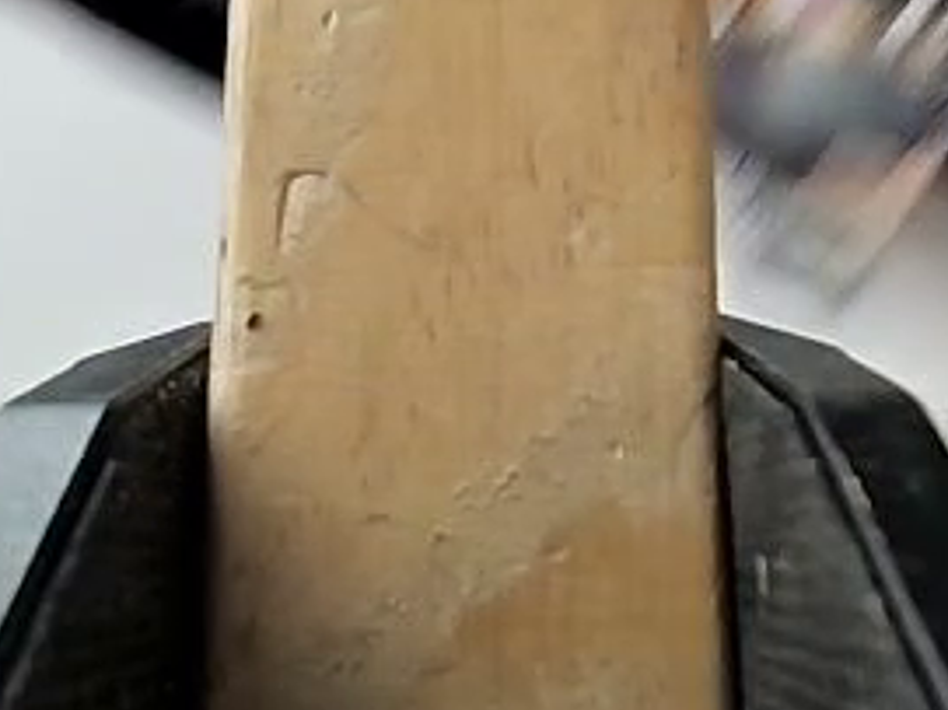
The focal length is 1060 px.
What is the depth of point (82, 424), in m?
0.071
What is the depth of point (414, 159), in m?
0.085
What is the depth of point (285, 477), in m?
0.080
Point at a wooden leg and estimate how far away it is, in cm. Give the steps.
Position in the image: (467, 208)
Endpoints: (229, 206), (711, 206)
Span in pixels = 711 - 229 = 482 px
Actual span ≈ 3.9 cm
Distance from the camera = focal length × actual span / span in pixels = 1060 × 3.9 / 482 = 8.6 cm
